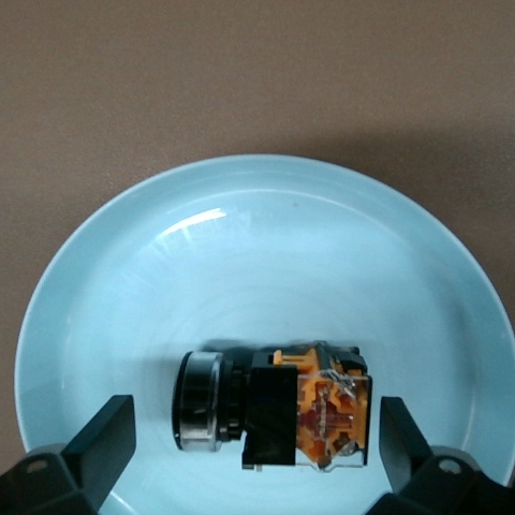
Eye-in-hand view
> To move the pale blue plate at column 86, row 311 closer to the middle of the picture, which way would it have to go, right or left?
right
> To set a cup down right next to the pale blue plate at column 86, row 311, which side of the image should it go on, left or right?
left
